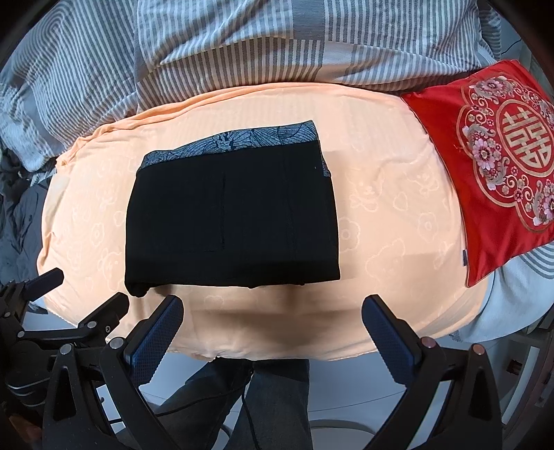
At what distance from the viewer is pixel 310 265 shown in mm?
228

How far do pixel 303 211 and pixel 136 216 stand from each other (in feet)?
0.73

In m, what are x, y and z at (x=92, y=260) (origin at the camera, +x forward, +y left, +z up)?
(0.331, 0.382, -0.054)

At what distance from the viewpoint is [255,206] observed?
0.780 feet

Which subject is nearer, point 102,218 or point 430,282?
point 430,282

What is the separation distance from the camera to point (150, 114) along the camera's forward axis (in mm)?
353

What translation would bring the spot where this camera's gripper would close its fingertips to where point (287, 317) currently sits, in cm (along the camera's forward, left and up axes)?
(14.7, -2.1, -7.6)

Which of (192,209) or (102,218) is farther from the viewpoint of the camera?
(102,218)

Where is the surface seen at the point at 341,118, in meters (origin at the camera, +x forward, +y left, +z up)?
(0.317, -0.122, 0.204)

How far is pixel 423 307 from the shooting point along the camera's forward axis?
0.25 meters

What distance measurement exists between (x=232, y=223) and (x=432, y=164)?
349mm

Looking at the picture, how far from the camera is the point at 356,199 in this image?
0.29 metres

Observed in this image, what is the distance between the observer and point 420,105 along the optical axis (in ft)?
0.92

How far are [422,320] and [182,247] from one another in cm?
36.3

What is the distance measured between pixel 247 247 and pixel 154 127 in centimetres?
35.5

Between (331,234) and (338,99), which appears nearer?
(331,234)

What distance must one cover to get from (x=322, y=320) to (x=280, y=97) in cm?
38.6

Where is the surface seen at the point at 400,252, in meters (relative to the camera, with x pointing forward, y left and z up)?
(0.267, -0.187, -0.024)

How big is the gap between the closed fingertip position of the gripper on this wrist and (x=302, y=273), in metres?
0.11

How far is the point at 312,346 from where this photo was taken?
10.63 inches

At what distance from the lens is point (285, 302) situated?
0.28 meters

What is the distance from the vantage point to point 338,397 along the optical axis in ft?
2.65

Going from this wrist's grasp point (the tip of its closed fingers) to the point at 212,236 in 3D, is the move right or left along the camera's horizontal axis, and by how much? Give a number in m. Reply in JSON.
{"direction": "left", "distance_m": 0.070}

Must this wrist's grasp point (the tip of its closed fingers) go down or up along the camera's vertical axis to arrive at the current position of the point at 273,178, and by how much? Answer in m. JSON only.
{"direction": "up", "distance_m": 0.101}
